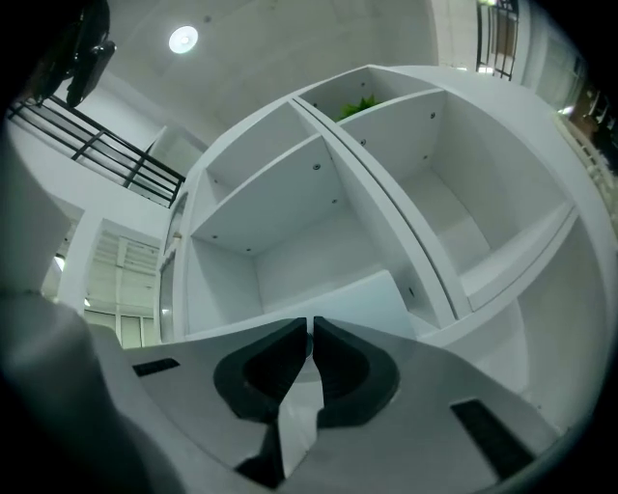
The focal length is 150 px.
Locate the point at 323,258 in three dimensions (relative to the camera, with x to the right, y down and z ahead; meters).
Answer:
(0.033, 0.030, 0.405)

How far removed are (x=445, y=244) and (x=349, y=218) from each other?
261 millimetres

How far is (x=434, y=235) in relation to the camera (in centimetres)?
11.0

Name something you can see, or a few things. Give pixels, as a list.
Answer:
- slab [362,297]

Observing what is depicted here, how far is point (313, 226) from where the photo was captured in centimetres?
44.8

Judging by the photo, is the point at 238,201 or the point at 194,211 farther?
the point at 194,211

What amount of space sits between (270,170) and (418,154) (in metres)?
0.37

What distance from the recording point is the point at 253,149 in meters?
0.45

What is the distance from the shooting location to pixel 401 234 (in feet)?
0.41

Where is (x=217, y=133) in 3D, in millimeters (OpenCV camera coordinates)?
(-2085, -2546, 2427)

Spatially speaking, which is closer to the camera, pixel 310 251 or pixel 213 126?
pixel 310 251

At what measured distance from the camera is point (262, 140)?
1.424ft

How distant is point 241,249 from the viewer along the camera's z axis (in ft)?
1.47

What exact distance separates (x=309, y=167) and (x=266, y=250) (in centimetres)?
32.7

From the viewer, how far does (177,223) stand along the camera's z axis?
1.353 ft

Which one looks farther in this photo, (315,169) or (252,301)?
(252,301)

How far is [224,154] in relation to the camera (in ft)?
1.42

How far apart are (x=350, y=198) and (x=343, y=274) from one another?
0.637 feet
